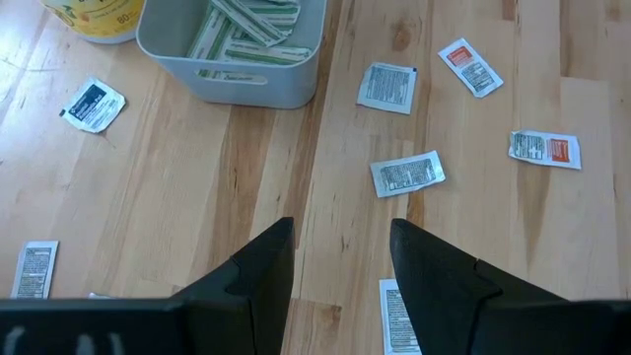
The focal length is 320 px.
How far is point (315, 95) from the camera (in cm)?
30.8
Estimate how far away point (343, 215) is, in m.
0.28
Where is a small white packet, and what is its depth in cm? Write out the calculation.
Position in the image: (460, 57)
Edges: (450, 44), (491, 91)
Apparent size = √((491 - 450)² + (91 - 44)²) = 62 px
Actual size ≈ 6.2 cm
Depth = focal length · actual size / apparent size = 320 · 6.2 / 62 = 32.0 cm
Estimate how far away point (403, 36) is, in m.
0.32
